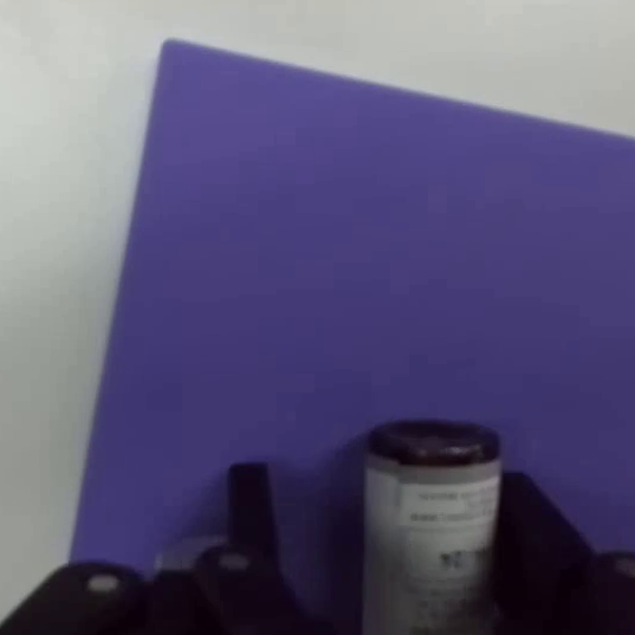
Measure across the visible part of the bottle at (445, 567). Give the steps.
Physical size ~ 2.3 cm
Edge pixels: (363, 566), (492, 568)
Size in pixels = sqrt((492 - 363)**2 + (568 - 566)**2) = 129 px
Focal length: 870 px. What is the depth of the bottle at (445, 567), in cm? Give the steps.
Depth = focal length * physical size / size in pixels = 870 * 2.3 / 129 = 15.5 cm
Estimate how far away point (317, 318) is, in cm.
16.6
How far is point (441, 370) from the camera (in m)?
0.17
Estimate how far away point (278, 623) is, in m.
0.10
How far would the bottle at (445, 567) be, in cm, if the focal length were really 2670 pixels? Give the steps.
Depth = focal length * physical size / size in pixels = 2670 * 2.3 / 129 = 47.6 cm
